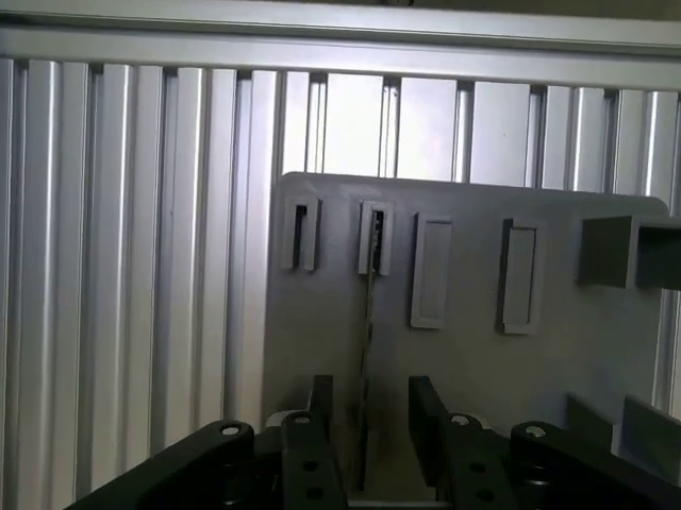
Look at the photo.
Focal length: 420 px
Operator: which is deeper the slotted block seen at (372, 239) or the ribbed aluminium desk seen at (129, 267)
Tell me briefly.
Robot: I think the ribbed aluminium desk.
Operator: Checking: how far is the light grey fixture plate seen at (310, 340) from my camera right now? Tell me briefly.
Robot: About 22.1cm.
Operator: Work out how far the spot at pixel (389, 465) is from the camera's viewpoint. Tell me briefly.
Robot: I'd say 22.3cm.
Operator: Compute the norm of the vector from the light grey fixture plate seen at (310, 340) to the spot at pixel (645, 20). Tell me briefly.
Robot: Estimated: 24.8cm.
Operator: How far is the spot at pixel (645, 20) from me, looking through this camera? Tell me briefly.
Robot: That's 22.3cm.
Operator: How much distance lies between the slotted block seen at (372, 239) and the ribbed aluminium desk seen at (129, 267), point to point? Tell me briefly.
Robot: It comes to 13.4cm.
Operator: Can you tell if the spot at pixel (586, 181) is more than 9cm away from the camera?
Robot: yes
